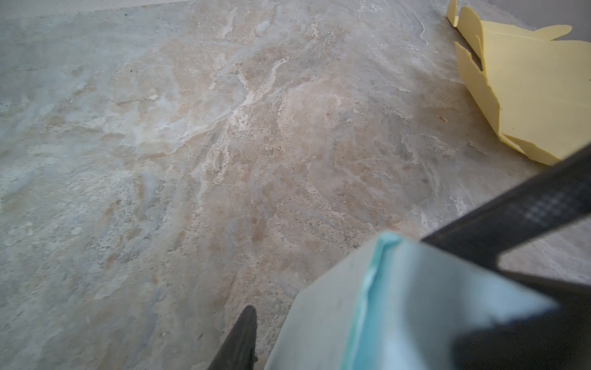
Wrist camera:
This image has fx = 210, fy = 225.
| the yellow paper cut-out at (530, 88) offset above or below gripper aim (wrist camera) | up: 9 cm |
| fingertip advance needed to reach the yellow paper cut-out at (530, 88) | 22 cm |
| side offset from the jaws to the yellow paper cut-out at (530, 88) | right: 30 cm |
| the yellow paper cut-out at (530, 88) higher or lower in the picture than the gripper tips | higher |
